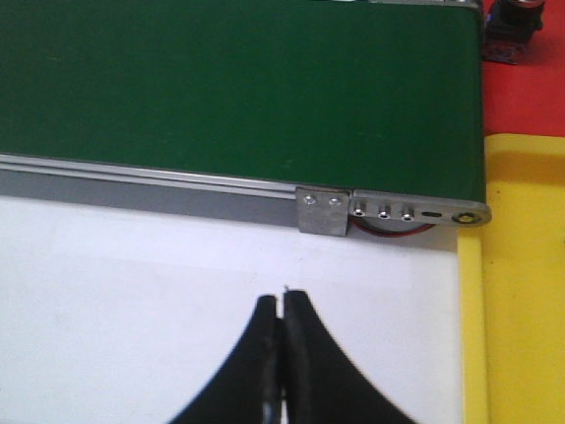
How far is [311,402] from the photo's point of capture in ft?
0.232

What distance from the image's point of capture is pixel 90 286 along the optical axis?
34.8 centimetres

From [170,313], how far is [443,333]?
7.18 inches

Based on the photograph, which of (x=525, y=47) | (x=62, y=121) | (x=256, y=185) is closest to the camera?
(x=256, y=185)

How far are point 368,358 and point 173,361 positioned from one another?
127 mm

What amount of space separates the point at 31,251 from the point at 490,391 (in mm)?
328

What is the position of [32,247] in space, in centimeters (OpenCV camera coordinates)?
(-18.6, 2.6, 36.4)

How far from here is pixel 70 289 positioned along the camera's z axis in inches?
13.69

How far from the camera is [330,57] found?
0.328 metres

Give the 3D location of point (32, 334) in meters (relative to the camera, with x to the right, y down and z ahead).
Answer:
(-0.171, 0.084, 0.336)

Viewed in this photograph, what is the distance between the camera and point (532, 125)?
347mm

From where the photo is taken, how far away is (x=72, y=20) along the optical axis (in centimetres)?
35.6

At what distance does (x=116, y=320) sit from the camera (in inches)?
13.24

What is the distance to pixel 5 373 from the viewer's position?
327 mm

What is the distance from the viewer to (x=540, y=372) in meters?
0.305

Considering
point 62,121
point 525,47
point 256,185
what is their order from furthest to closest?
point 525,47 → point 62,121 → point 256,185

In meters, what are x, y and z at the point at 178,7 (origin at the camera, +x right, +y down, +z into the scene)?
(-0.076, -0.150, 0.354)

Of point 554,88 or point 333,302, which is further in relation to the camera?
point 554,88

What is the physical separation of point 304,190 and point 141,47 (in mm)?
161

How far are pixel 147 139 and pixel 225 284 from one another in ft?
0.370

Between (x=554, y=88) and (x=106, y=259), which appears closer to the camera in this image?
(x=106, y=259)

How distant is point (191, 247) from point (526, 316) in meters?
0.230

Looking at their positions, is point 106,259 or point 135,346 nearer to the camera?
point 135,346
